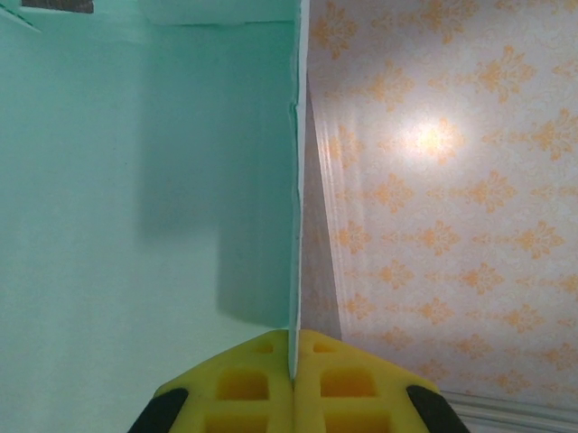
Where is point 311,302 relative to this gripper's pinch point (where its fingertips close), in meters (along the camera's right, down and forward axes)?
(0.023, 0.079, 0.360)

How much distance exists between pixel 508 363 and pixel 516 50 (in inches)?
19.15

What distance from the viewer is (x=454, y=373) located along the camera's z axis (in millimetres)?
624

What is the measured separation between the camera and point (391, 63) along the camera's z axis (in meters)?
0.409

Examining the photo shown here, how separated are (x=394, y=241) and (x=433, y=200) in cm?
8.5

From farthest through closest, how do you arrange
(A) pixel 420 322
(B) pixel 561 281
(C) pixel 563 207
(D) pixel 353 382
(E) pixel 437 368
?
(E) pixel 437 368, (A) pixel 420 322, (B) pixel 561 281, (C) pixel 563 207, (D) pixel 353 382

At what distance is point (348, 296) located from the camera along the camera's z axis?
60.4 centimetres

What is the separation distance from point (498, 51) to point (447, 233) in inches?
9.25

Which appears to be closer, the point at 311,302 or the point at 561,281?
the point at 311,302

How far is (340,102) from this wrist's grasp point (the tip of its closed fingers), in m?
0.400

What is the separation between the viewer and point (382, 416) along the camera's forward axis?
0.059 metres

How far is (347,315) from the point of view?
626mm

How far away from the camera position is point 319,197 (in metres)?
0.494

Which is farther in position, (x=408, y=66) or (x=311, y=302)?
(x=311, y=302)

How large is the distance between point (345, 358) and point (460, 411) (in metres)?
0.700

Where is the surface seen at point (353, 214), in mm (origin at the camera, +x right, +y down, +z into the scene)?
(90, 1, 522)

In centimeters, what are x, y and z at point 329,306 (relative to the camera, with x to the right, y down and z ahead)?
(5.7, 14.5, 55.3)

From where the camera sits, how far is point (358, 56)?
414 mm

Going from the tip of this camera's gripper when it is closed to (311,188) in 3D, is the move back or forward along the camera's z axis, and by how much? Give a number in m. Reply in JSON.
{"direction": "forward", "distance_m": 0.361}

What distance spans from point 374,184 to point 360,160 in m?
0.040

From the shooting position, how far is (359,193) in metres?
0.502

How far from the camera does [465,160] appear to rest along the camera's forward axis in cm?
44.0

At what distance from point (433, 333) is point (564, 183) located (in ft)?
1.008

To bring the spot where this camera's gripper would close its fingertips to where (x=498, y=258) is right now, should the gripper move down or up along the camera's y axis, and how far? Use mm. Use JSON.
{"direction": "down", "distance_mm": 28}

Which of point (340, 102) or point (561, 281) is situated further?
point (561, 281)

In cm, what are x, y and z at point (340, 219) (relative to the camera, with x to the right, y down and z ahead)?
(7.1, 0.9, 53.2)

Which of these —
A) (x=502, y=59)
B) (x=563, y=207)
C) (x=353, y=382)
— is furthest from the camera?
(x=563, y=207)
